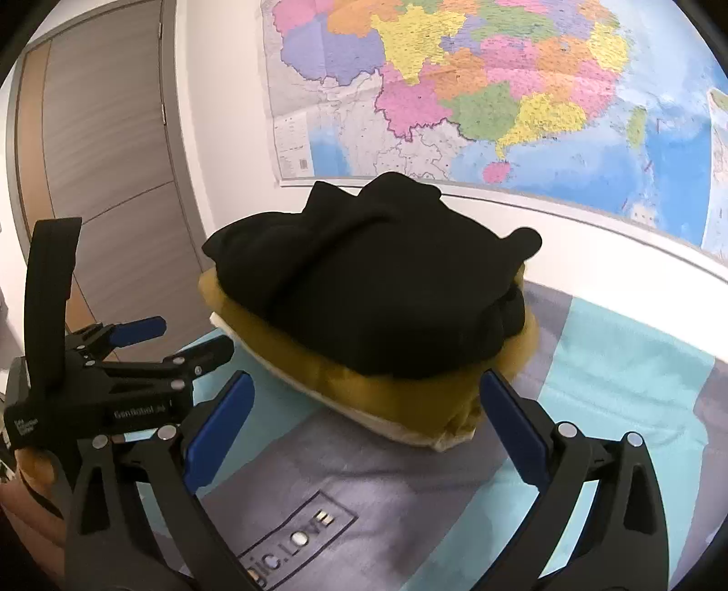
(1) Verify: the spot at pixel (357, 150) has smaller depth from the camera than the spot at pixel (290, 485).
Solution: no
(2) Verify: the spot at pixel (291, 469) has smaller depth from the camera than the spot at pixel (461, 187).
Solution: yes
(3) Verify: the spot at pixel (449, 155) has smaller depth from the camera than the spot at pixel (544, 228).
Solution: no
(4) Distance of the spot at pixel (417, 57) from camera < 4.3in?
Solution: no
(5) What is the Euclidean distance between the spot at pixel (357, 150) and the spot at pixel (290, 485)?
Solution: approximately 17.8in
